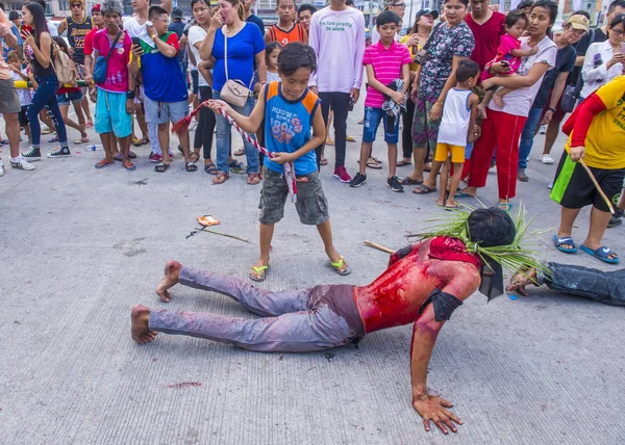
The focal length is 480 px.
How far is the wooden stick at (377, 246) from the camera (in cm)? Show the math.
Edges: (363, 241), (393, 252)
Real span ~ 25.6 cm
Span in the image = sqrt((393 - 363)**2 + (252 - 241)**2) = 32 px
Depth = focal length * real span / span in the image = 480 * 25.6 / 32 = 384.0 cm
